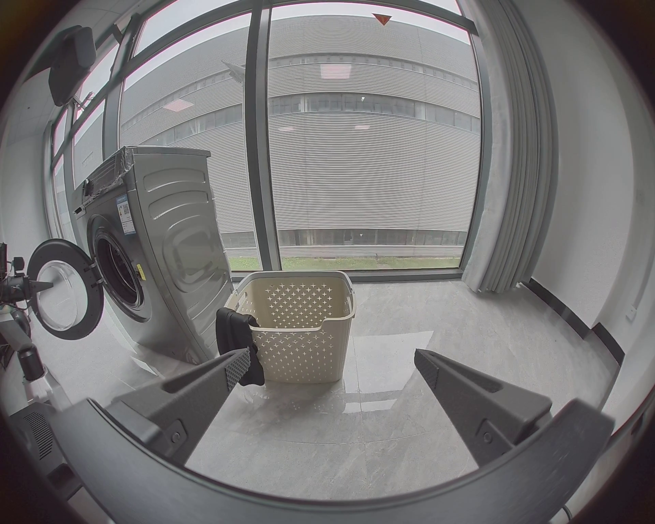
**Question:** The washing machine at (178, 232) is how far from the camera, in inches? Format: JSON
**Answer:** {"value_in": 19.0}

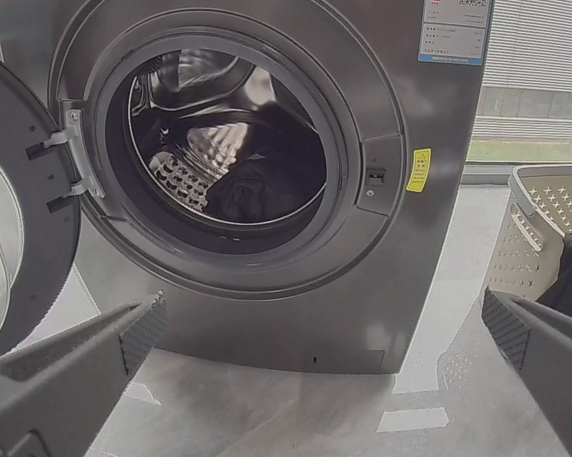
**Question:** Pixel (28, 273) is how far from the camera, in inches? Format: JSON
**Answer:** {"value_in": 16.1}

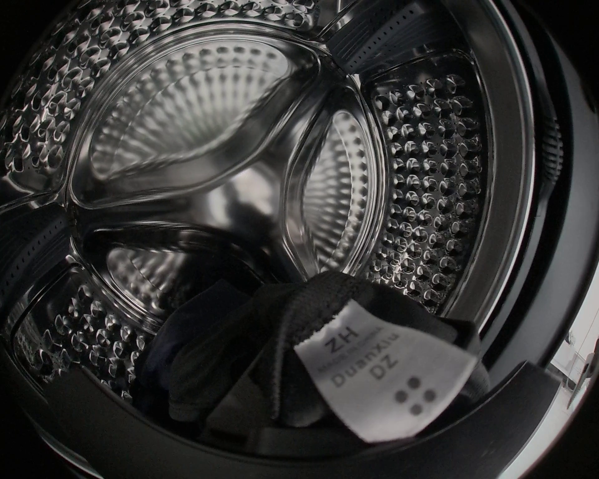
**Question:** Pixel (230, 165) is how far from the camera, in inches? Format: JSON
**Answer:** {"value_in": 6.0}

